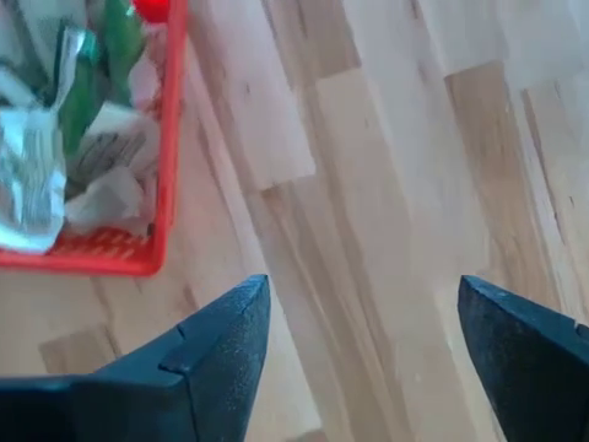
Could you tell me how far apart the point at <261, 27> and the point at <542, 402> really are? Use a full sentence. The Euclidean distance from the point at <261, 27> to the point at <542, 402> measures 22.2 centimeters.
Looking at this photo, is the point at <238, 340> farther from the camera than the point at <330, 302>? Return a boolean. false
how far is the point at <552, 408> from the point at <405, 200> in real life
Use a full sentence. Measured point to point, the point at <405, 200> and the point at <552, 408> are 17.4 centimeters apart.
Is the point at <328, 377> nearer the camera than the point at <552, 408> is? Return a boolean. false
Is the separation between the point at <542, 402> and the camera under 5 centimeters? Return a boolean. false
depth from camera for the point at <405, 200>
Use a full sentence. Along the camera's viewing axis, the point at <405, 200> is 23.2 centimeters out.
